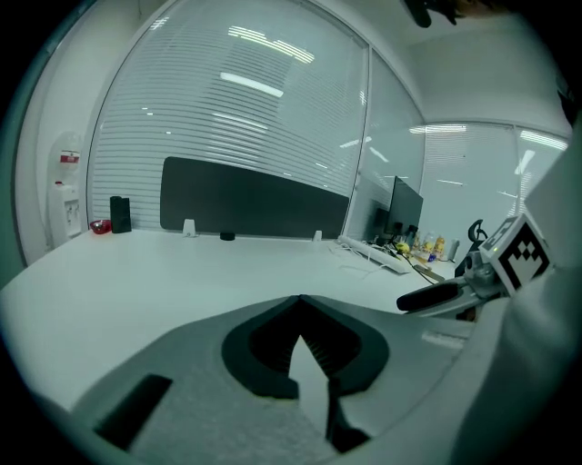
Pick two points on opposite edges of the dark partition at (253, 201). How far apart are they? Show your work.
True size: about 23.2 cm
Endpoints: (250, 235), (257, 172)
Size in pixels = sqrt((257 - 250)^2 + (235 - 172)^2) = 63 px
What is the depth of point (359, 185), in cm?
74.5
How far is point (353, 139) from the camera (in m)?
0.63
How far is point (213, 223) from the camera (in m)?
0.43
